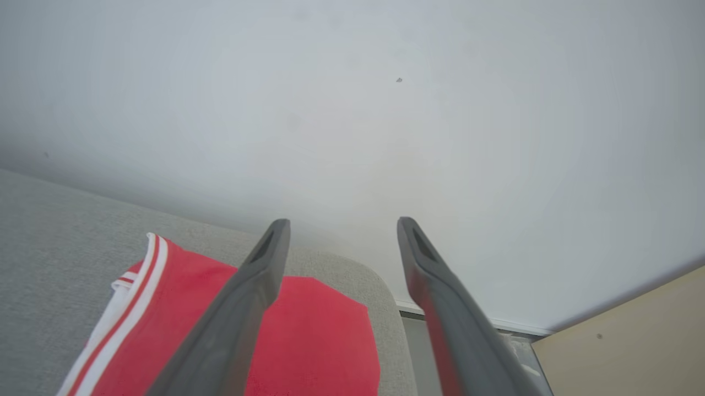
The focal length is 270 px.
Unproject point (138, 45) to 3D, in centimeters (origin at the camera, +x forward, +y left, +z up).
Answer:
(28.8, 23.9, 19.3)

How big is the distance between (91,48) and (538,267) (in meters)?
0.80

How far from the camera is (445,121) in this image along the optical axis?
0.36 metres

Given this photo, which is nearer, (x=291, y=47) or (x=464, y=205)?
(x=291, y=47)

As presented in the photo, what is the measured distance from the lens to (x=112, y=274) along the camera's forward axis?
230 millimetres

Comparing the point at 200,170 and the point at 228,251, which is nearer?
the point at 228,251

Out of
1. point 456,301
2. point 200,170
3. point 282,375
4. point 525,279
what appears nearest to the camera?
point 456,301

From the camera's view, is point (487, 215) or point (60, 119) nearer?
point (60, 119)

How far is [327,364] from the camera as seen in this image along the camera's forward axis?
0.715ft

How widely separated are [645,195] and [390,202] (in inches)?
17.88

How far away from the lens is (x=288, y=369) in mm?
201

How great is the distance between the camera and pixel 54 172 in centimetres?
37.7

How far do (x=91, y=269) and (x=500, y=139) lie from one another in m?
0.49

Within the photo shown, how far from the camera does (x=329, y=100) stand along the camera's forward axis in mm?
338

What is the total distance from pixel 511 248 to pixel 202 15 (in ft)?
1.95

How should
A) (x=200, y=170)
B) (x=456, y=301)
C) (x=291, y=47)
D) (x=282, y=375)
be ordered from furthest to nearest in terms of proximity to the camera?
(x=200, y=170) → (x=291, y=47) → (x=282, y=375) → (x=456, y=301)

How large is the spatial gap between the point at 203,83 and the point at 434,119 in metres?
0.29

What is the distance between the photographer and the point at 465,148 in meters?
0.39

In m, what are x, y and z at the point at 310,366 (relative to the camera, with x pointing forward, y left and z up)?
(0.211, 0.033, -0.117)

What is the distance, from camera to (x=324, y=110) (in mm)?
346

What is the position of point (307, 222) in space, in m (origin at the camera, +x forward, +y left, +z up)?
(0.463, 0.079, -0.006)

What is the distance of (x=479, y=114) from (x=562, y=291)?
530 mm

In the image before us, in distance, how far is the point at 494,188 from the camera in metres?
0.43
